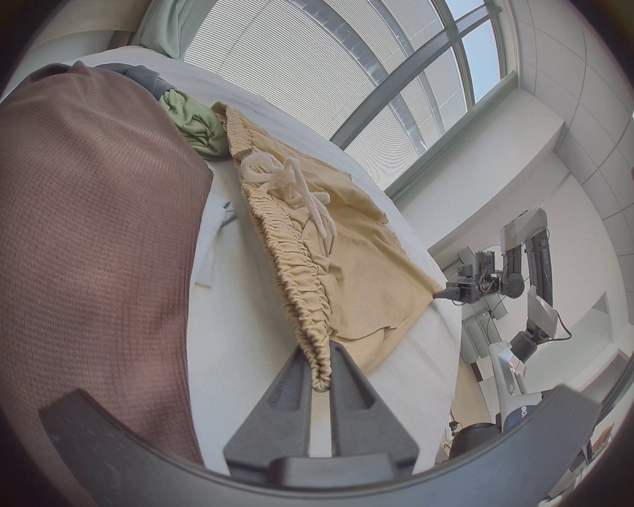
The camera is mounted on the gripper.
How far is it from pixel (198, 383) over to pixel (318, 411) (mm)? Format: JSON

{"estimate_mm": 77}

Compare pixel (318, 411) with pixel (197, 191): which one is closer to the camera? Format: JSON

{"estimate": "pixel (318, 411)"}

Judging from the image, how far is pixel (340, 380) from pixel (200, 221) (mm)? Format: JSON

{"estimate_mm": 127}

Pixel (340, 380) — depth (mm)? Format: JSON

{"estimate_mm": 60}

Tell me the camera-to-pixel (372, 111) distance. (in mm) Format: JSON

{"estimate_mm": 1118}

